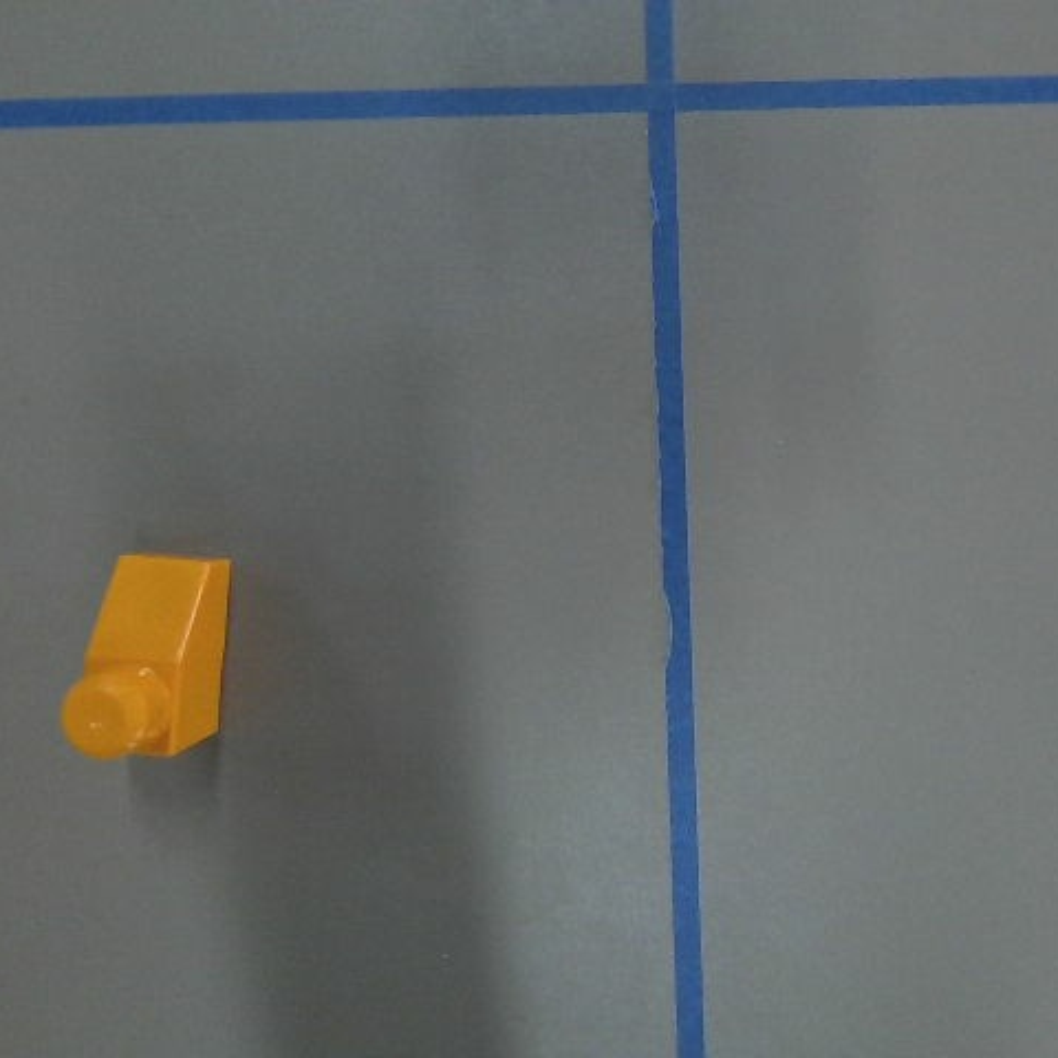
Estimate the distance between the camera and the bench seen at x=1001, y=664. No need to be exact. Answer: The distance between the camera and the bench comes out to 38 cm.
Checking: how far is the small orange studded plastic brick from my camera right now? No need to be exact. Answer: By my estimate, the small orange studded plastic brick is 33 cm from the camera.
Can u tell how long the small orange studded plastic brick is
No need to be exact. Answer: Along its longest axis, the small orange studded plastic brick measures 7 cm.
